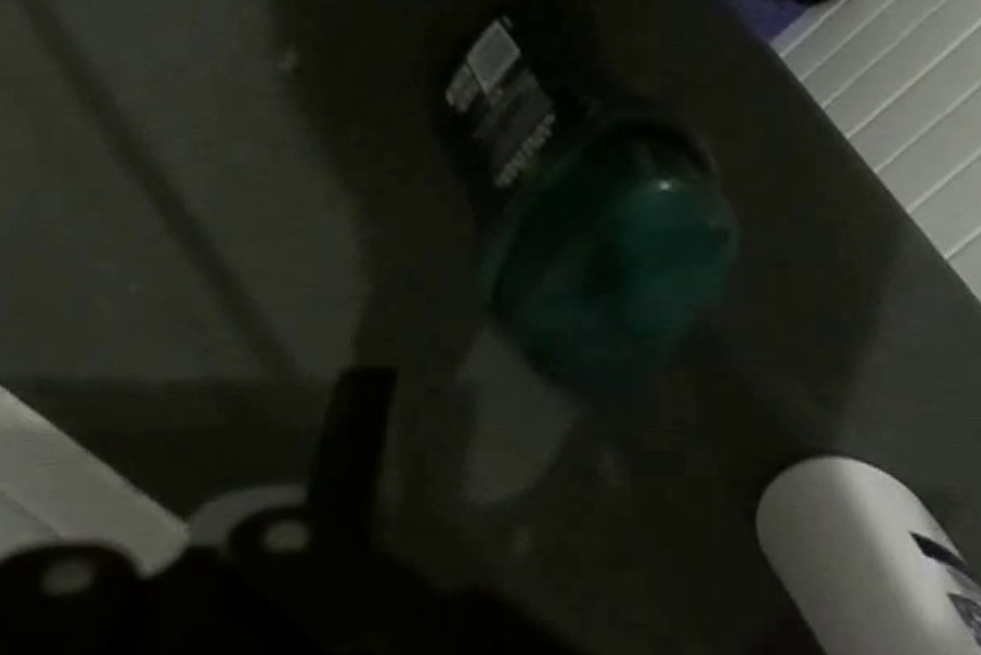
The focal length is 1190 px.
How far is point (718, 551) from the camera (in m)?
0.382
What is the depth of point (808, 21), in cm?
124.2
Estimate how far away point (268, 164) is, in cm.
31.0
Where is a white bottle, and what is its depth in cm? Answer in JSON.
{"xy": [911, 628], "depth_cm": 30.6}
